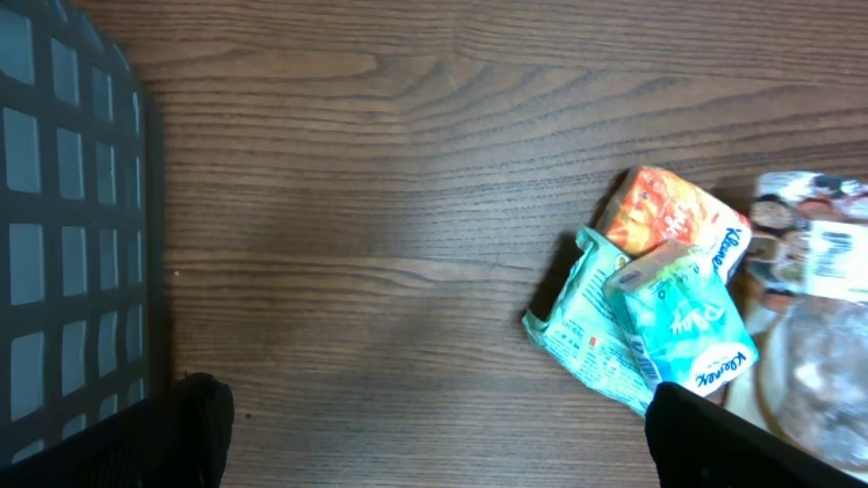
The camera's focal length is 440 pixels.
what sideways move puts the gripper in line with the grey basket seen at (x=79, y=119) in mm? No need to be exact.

137 millimeters left

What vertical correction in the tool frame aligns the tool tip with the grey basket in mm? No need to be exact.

42 millimeters up

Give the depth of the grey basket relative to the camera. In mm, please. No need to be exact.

about 168 millimeters

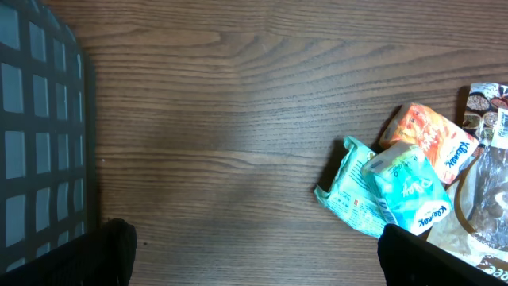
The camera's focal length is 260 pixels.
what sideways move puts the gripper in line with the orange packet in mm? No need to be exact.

161 millimeters right

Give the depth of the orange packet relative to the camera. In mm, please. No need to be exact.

about 251 millimeters

